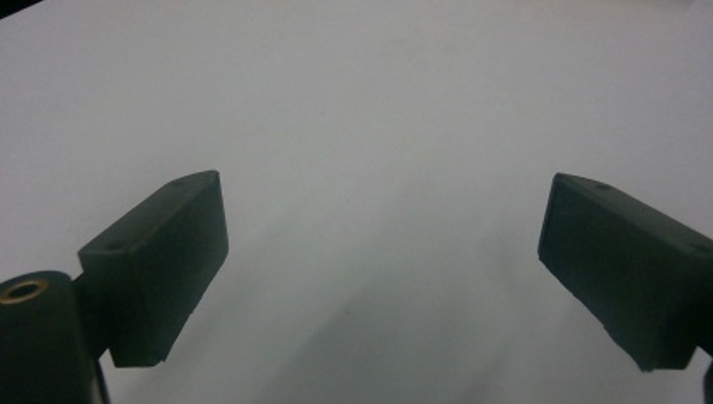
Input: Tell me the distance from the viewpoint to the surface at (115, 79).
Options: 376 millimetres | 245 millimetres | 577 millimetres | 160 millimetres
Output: 245 millimetres
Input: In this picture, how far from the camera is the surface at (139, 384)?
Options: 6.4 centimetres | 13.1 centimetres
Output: 13.1 centimetres
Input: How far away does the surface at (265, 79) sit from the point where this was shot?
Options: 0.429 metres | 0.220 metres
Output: 0.220 metres
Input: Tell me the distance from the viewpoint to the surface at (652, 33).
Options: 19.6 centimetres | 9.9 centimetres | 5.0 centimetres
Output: 19.6 centimetres
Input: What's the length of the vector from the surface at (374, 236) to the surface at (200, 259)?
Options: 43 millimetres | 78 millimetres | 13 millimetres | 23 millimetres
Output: 78 millimetres
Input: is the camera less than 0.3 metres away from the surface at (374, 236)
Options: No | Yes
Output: Yes
